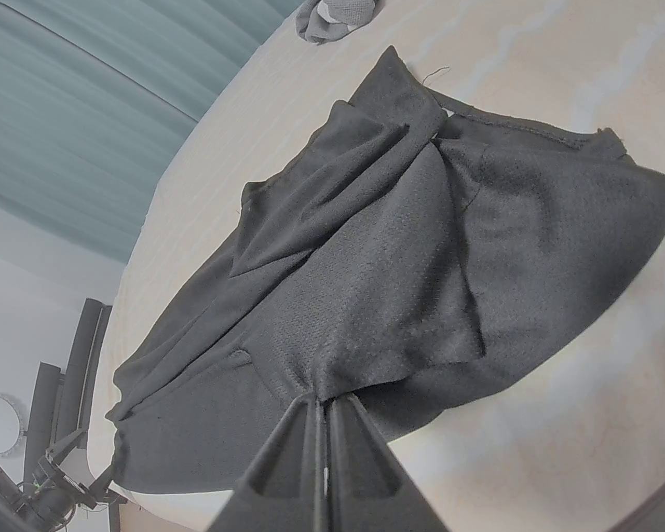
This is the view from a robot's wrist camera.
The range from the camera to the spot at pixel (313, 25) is 0.323 m.
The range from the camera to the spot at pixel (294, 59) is 0.414 m.
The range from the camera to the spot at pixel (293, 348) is 0.126 m.
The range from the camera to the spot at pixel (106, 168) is 1.426 m.
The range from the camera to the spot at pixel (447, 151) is 0.121 m.
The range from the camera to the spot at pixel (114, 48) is 0.910 m.
